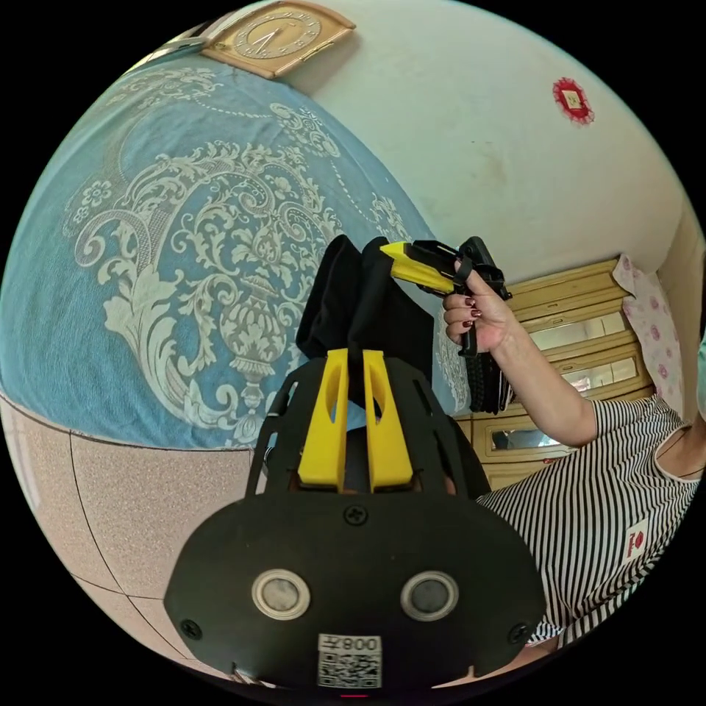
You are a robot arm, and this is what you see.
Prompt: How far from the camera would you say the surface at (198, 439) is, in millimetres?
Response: about 181 mm

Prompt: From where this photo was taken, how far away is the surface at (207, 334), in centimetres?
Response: about 19.4 cm

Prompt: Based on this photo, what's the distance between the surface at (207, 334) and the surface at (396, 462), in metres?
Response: about 0.230 m

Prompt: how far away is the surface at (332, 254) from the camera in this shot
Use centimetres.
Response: about 35.5 cm

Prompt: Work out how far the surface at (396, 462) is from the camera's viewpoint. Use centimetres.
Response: about 6.7 cm

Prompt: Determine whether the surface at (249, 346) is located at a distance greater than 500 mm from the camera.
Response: no

